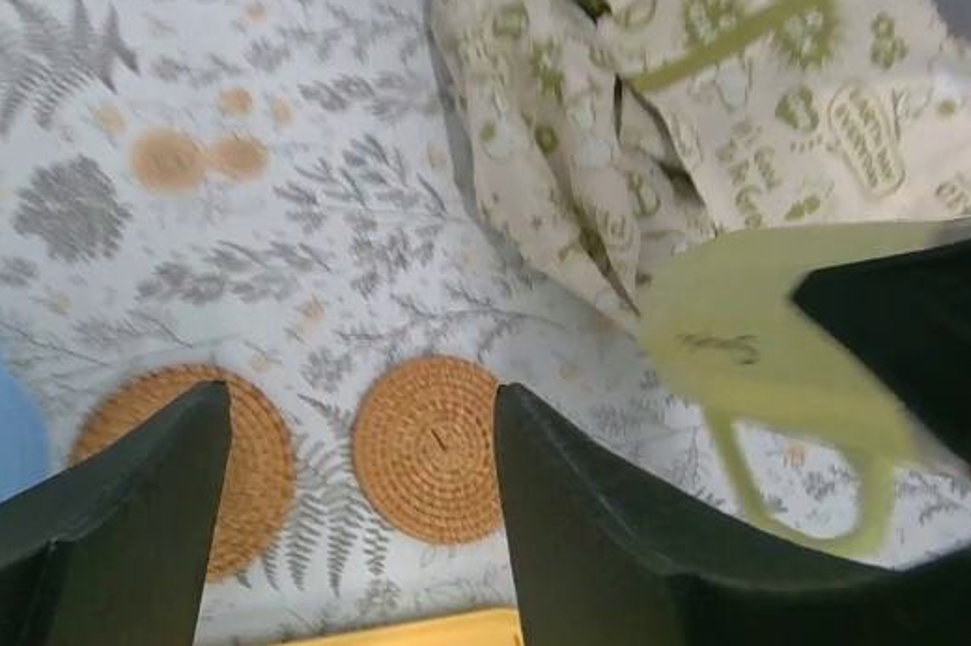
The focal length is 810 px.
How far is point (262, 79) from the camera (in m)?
0.49
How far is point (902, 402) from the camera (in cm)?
21.0
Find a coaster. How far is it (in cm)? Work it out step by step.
Pixel: (422, 421)
Edge pixels: (425, 357), (428, 542)
Size in pixels = √((428 - 425)² + (542 - 357)²) = 185 px
Actual size ≈ 9.8 cm
Depth = focal length · actual size / size in pixels = 810 · 9.8 / 185 = 42.9 cm
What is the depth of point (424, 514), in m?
0.41
